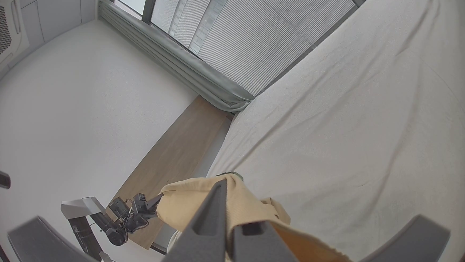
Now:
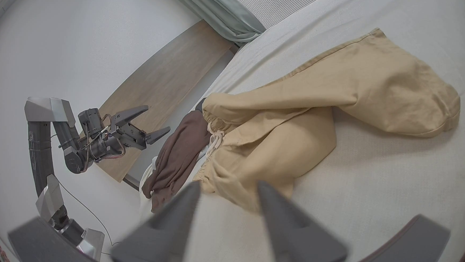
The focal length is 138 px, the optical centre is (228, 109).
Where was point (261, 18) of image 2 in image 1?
[248, 88]
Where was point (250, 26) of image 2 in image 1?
[240, 97]
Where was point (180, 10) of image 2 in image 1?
[179, 88]
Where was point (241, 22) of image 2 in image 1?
[232, 95]
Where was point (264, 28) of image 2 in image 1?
[252, 96]
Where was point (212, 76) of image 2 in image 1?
[215, 146]
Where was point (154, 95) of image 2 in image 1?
[169, 171]
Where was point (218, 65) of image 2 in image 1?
[218, 134]
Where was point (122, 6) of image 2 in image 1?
[129, 88]
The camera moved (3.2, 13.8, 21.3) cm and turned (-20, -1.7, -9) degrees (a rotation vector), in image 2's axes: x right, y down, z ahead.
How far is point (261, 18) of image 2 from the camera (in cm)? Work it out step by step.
Same point in image 1: (248, 88)
Lens distortion: too large to triangulate
Depth by eye: about 107.1 cm
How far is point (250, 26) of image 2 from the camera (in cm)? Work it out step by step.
Same point in image 1: (240, 97)
Lens distortion: too large to triangulate
Depth by eye: about 108.4 cm
